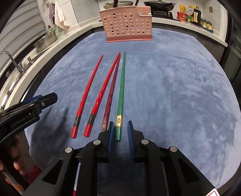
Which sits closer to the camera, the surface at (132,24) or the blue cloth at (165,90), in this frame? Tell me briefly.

That would be the blue cloth at (165,90).

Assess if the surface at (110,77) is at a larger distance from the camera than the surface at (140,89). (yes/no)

Yes

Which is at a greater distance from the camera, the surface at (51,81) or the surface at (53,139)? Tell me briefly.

The surface at (51,81), it's more distant.

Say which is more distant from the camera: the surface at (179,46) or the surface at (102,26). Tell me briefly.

The surface at (102,26) is further away.

